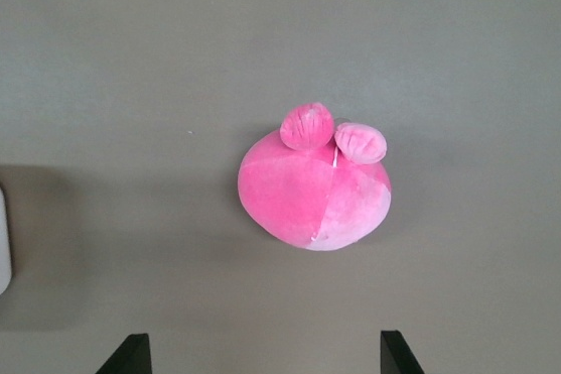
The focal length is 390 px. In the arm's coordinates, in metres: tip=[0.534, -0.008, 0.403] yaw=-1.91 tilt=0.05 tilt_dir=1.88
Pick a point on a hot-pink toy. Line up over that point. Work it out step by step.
Hot-pink toy: pixel (314, 185)
Where the gripper would land: (289, 214)
Gap right in the picture: about 0.028 m
Gap up in the picture: about 0.033 m
Picture right, in the arm's axes = (cos(yaw), sin(yaw)) = (cos(-1.91), sin(-1.91)) = (-0.333, -0.943)
Picture up, in the arm's axes = (-sin(yaw), cos(yaw)) = (0.943, -0.333)
Move = gap right * picture right + gap up * picture up = 0.028 * (-0.333, -0.943) + 0.033 * (0.943, -0.333) = (0.022, -0.037) m
Goal = tip + move = (0.534, -0.008) + (0.022, -0.037) = (0.556, -0.045) m
Length of the move = sqrt(0.022^2 + (-0.037)^2) = 0.043 m
Already lined up (within 0.02 m)? 0.043 >= 0.02, so no
